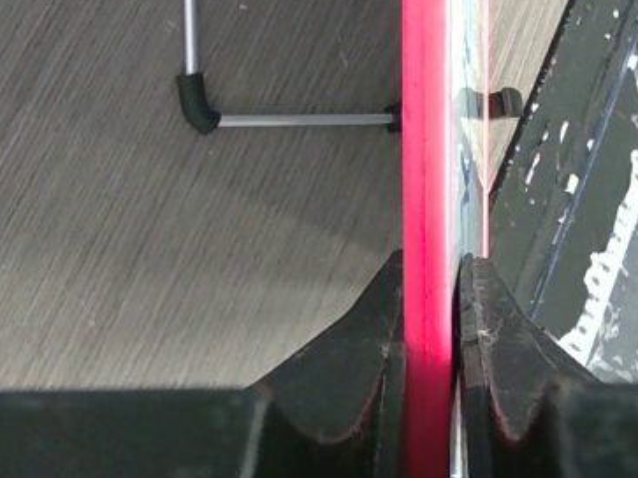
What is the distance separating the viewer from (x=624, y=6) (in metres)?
0.456

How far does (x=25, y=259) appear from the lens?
0.302 meters

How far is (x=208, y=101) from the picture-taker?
327 mm

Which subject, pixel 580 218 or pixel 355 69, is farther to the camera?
pixel 580 218

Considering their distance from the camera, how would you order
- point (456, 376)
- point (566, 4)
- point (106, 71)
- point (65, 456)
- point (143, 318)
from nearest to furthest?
point (65, 456), point (456, 376), point (106, 71), point (143, 318), point (566, 4)

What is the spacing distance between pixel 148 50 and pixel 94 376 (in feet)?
0.430

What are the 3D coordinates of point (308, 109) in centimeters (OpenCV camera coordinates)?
(-0.4, -6.0, 35.2)

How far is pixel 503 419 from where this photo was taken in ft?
0.220

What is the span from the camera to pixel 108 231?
31.5 cm

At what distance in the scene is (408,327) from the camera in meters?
0.097

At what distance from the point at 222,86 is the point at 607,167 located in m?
0.264

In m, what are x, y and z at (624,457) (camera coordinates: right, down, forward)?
(0.014, 0.010, 0.033)

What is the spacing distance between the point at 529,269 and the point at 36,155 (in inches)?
10.82

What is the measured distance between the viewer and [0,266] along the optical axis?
0.979 feet

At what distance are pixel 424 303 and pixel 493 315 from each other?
0.014 metres

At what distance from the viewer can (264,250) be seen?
352mm

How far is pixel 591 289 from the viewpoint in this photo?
1.555 feet

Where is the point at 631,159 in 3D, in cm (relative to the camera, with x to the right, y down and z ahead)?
(20.9, -5.3, 47.9)

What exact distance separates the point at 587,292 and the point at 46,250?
12.62 inches

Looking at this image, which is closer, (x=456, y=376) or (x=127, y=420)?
(x=127, y=420)

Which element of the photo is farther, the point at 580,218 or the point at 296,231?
the point at 580,218

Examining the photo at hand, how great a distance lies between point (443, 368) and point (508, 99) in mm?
337

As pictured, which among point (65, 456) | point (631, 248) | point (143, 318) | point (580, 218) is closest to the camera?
point (65, 456)
